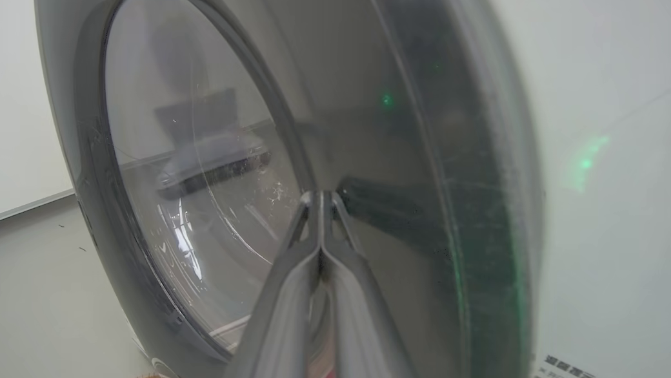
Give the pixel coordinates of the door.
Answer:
(413, 132)

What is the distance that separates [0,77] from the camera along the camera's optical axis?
21.45 inches

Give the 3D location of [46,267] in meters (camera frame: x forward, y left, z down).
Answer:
(0.667, 0.660, 0.183)

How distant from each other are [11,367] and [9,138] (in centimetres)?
46.5

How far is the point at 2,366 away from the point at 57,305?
13.4cm

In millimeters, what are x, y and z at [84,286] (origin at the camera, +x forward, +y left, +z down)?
(644, 543, 213)

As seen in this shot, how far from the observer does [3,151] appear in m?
0.621

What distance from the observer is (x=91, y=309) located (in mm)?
603

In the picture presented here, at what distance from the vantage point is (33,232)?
75.0cm

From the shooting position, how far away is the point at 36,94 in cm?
60.8

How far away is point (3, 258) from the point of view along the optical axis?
2.181 ft

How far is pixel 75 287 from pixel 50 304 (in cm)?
5.2

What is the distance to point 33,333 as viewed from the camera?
0.535m

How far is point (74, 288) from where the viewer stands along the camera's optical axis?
0.634 meters
